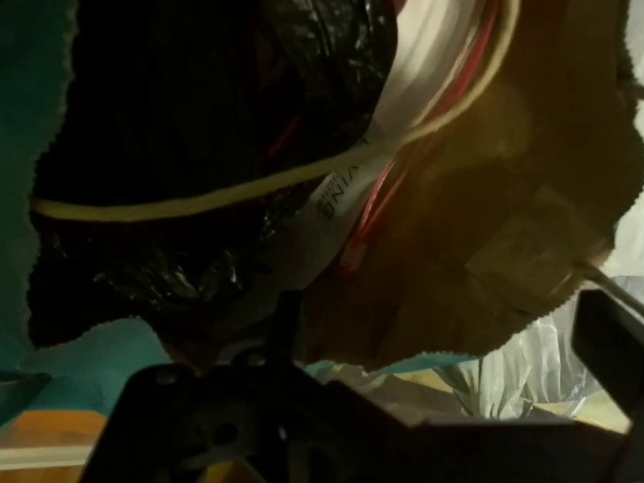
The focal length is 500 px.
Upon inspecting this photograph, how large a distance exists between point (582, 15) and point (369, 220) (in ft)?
0.46

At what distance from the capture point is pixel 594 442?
8.9 cm

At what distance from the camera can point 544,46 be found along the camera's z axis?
199mm

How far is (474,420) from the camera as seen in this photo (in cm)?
9.8

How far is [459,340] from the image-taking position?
190 millimetres

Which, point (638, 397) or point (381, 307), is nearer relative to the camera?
point (638, 397)

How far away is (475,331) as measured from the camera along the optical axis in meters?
0.19

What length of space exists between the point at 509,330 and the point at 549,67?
106 mm

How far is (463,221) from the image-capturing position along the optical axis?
0.23 metres

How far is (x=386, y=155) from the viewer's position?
0.26 m

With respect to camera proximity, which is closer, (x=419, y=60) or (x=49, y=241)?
(x=49, y=241)

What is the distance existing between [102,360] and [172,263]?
4.2 cm

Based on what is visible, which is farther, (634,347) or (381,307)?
(381,307)

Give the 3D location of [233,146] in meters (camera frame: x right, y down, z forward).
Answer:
(-0.032, -0.034, 0.186)

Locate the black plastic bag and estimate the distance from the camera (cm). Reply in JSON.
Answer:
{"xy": [332, 47], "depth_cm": 16.6}

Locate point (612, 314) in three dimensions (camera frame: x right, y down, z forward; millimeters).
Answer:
(80, 20, 135)

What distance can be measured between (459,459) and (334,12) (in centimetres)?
13.9

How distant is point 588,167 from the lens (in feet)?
0.61
